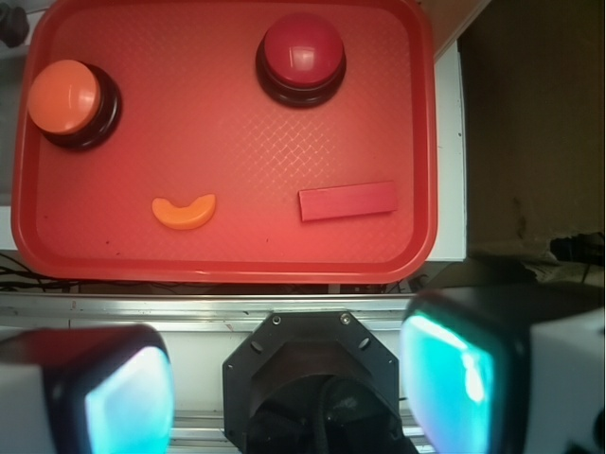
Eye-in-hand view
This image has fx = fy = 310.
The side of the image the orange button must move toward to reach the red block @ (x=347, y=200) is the right.
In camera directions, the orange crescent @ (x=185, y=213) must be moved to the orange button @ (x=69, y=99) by 10.0 centimeters to the left, 10.0 centimeters up and 2.3 centimeters back.
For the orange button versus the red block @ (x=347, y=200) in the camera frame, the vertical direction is up.
